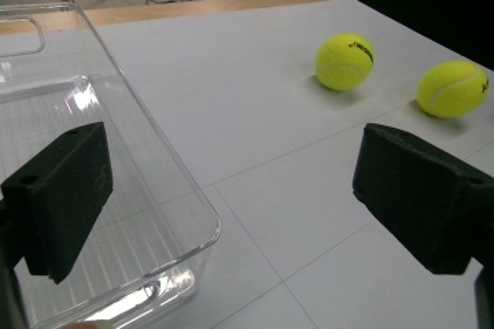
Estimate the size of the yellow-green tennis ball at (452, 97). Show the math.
Actual span ≈ 6.4 cm
Endpoints: (452, 61), (452, 117)
Apparent span = 117 - 61 = 56 px
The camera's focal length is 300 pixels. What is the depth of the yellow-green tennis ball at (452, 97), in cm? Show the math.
Depth = focal length * actual span / apparent span = 300 * 6.4 / 56 = 34.3 cm
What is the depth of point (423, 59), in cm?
48.5
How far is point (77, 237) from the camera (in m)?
0.079
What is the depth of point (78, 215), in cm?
8.0
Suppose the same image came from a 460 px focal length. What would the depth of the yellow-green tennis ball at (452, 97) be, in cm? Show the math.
Depth = focal length * actual span / apparent span = 460 * 6.4 / 56 = 52.6 cm
